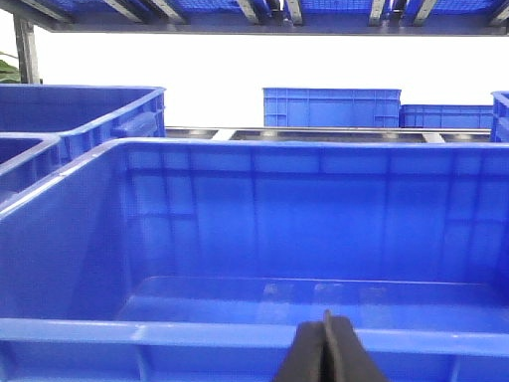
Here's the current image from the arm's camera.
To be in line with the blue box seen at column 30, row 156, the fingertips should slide 26.4 cm left.
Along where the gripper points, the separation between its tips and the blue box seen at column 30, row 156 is 34.1 cm.
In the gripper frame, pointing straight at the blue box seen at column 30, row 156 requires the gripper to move down.
